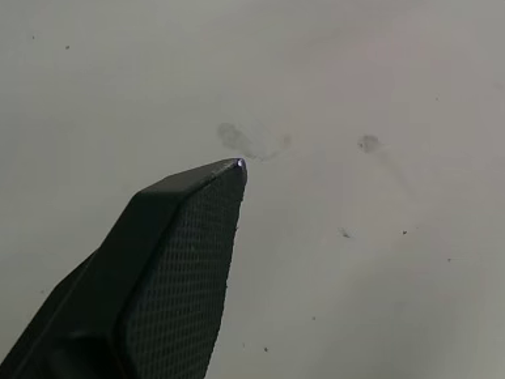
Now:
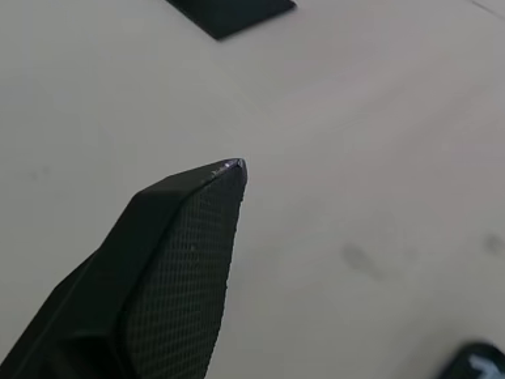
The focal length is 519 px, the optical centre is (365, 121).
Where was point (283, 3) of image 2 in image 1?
out of view
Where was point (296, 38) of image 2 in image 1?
out of view
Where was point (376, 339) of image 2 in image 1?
hidden
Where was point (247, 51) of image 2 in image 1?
out of view
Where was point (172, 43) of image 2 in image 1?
out of view
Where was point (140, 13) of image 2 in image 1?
out of view
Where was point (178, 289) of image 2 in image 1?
on the gripper
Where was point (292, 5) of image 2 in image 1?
out of view
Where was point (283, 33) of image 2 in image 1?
out of view
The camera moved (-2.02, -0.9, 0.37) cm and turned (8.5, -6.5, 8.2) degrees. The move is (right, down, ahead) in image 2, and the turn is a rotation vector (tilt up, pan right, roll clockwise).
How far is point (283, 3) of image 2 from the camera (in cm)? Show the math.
Match in image 1: out of view, so can't triangulate
Depth ≈ 29.0 cm
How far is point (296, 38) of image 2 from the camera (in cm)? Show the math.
Match in image 1: out of view, so can't triangulate
Depth ≈ 27.0 cm
